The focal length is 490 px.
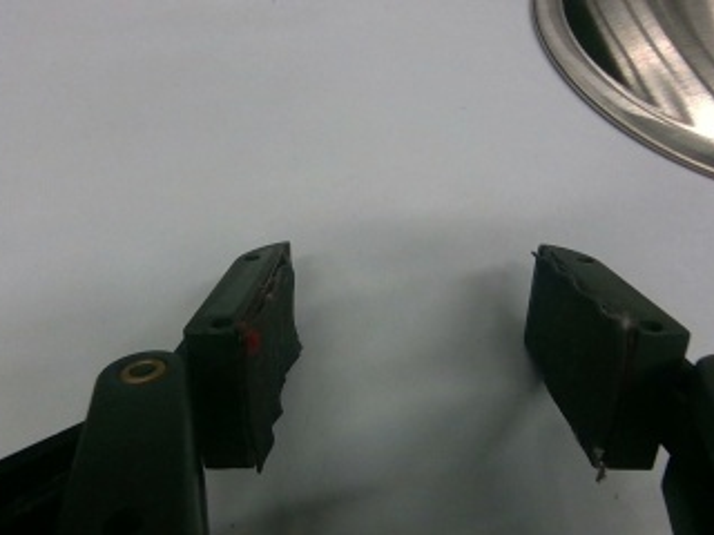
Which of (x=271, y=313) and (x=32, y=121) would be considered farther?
(x=32, y=121)

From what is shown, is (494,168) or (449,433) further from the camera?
(494,168)

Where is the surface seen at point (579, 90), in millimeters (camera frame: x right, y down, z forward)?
(67, -53, 143)

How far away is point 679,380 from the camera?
0.060m

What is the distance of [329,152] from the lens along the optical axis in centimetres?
13.6

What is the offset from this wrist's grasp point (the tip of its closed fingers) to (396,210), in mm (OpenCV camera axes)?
(-2, -22, 12)

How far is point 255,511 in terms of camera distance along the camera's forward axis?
3.52 inches

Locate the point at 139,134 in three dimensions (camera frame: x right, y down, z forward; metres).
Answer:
(-0.063, -0.038, 0.142)

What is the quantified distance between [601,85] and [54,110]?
164mm

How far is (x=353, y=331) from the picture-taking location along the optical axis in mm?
111

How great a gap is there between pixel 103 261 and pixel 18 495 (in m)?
0.073

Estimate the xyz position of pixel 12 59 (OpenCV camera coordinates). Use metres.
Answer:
(-0.112, -0.068, 0.159)

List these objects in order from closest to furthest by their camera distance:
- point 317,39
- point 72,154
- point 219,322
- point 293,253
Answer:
1. point 219,322
2. point 293,253
3. point 72,154
4. point 317,39

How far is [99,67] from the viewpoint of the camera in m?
0.156

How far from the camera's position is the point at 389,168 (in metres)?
0.133

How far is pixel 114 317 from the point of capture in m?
0.114

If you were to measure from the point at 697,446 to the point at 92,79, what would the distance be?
0.579 feet

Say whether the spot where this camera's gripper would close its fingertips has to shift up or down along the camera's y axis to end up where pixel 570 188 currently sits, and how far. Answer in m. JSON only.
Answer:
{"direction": "up", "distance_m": 0.029}

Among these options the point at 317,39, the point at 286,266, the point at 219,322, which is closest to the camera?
the point at 219,322

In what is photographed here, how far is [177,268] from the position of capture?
4.68 inches

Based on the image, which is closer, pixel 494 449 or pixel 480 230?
pixel 494 449

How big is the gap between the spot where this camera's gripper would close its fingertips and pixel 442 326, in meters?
0.010

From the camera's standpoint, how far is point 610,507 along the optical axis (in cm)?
8.4

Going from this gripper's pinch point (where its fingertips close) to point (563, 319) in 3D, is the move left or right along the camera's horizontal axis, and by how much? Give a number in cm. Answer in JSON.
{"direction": "right", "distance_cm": 2.1}

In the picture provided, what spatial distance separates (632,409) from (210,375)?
0.057 metres
